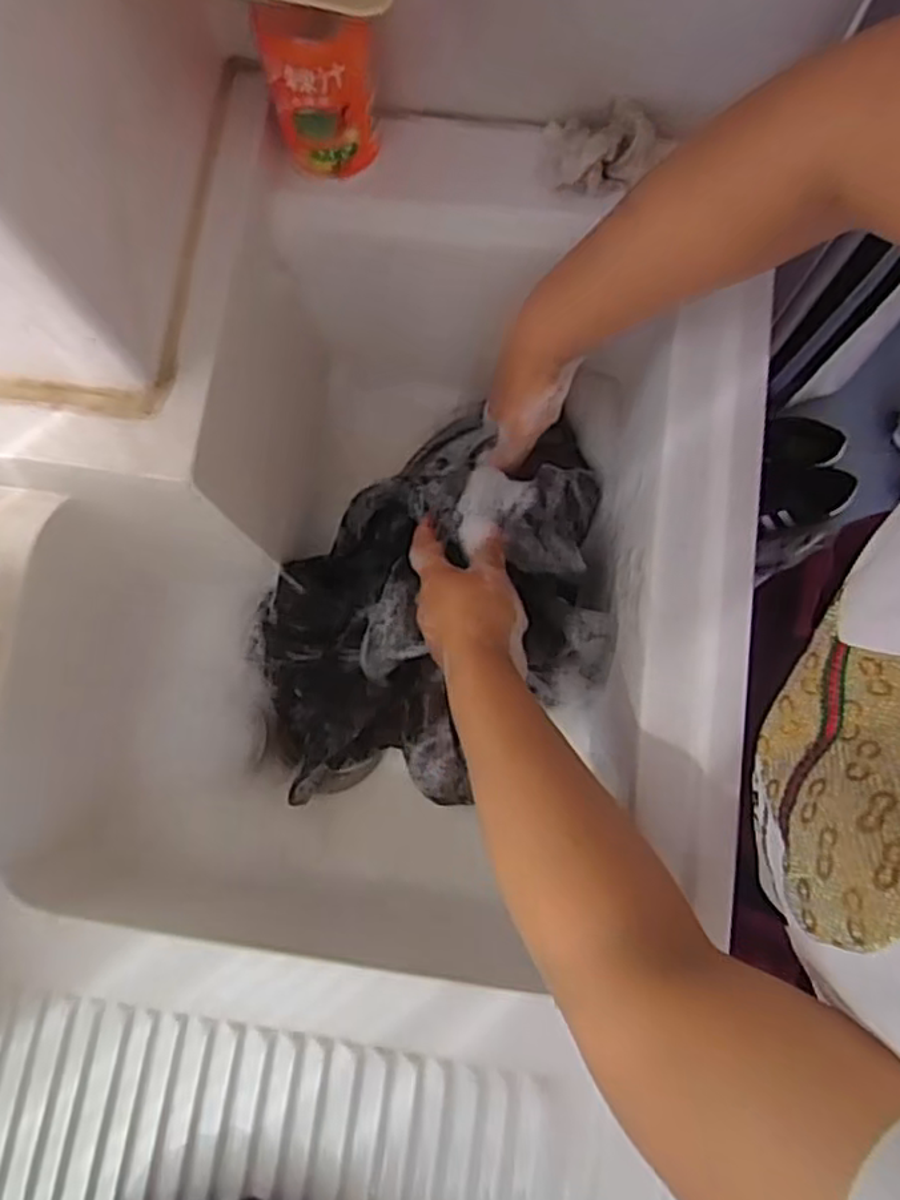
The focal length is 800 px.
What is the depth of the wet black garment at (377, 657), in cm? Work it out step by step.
Opposite edges: (264, 753), (581, 449)
Actual size: about 32.1 cm
Apparent size = sqrt((581 - 264)^2 + (753 - 449)^2) = 439 px
Distance = focal length * actual size / apparent size = 800 * 32.1 / 439 = 58.5 cm
